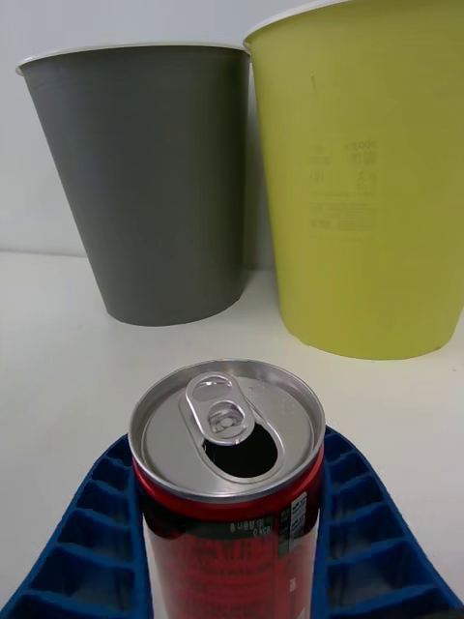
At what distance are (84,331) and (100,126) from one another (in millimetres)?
191

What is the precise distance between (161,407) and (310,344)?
221mm

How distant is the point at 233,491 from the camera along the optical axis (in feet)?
0.306

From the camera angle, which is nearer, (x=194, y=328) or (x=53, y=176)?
(x=194, y=328)

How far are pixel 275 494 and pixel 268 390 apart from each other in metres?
0.038

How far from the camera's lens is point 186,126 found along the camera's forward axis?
0.946 feet

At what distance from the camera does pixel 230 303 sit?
0.403 metres

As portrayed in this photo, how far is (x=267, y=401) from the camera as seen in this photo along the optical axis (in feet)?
0.401

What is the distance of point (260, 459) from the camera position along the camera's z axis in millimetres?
102

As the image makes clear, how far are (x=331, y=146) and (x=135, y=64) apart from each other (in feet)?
0.475

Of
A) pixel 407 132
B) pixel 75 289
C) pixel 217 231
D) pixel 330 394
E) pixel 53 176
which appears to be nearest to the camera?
pixel 407 132

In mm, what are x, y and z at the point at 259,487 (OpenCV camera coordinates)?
(8, 43, 93)

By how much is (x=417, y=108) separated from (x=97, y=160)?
0.225 metres

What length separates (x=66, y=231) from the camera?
0.599m

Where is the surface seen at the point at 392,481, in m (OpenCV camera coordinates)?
(0.087, 0.089, 0.198)

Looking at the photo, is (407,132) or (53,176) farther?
(53,176)

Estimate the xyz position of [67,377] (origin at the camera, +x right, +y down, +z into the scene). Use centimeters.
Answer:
(-13.0, 5.3, 30.5)

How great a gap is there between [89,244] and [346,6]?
10.53 inches

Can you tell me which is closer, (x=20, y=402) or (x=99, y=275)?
(x=20, y=402)

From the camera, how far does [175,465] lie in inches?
3.99

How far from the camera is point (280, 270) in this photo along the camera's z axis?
0.326 m

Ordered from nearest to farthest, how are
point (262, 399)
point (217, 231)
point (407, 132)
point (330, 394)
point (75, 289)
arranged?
point (262, 399)
point (407, 132)
point (330, 394)
point (217, 231)
point (75, 289)

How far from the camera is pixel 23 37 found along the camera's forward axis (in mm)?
477
